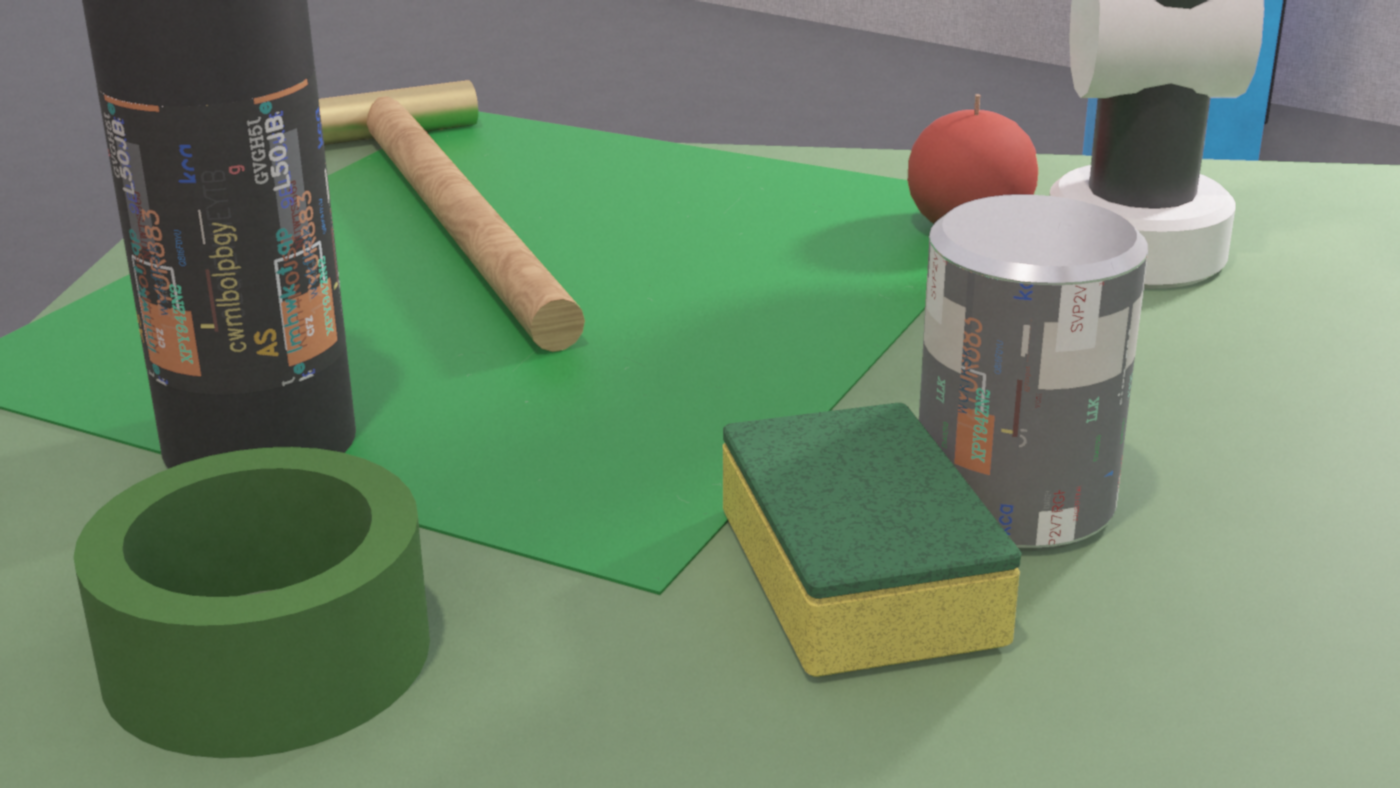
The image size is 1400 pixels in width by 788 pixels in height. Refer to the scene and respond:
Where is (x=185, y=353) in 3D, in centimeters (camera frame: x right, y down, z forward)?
(-18.8, -1.5, 61.9)

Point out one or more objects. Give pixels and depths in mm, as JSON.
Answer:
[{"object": "sponge", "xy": [867, 539], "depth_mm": 540}]

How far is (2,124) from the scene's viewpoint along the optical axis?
323.6 cm

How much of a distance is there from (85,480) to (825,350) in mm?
311

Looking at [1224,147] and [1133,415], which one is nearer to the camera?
[1133,415]

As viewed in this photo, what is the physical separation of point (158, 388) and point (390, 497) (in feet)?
0.47

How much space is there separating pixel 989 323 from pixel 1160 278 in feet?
0.88

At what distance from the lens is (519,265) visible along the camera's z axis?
0.77 metres

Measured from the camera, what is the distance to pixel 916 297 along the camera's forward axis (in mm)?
797

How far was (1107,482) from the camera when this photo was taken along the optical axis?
0.60 m

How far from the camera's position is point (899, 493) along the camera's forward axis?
56.6 cm

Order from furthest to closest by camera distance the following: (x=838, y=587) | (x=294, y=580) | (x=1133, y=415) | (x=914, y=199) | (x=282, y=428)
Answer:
(x=914, y=199)
(x=1133, y=415)
(x=282, y=428)
(x=294, y=580)
(x=838, y=587)

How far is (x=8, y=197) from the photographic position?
2884 mm

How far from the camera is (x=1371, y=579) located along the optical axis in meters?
0.59

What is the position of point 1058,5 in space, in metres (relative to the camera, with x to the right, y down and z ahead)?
(0.740, -0.802, 3.491)

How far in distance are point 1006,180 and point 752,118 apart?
244.6cm

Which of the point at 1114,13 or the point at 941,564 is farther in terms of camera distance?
the point at 1114,13

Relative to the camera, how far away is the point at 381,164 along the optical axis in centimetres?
96.7
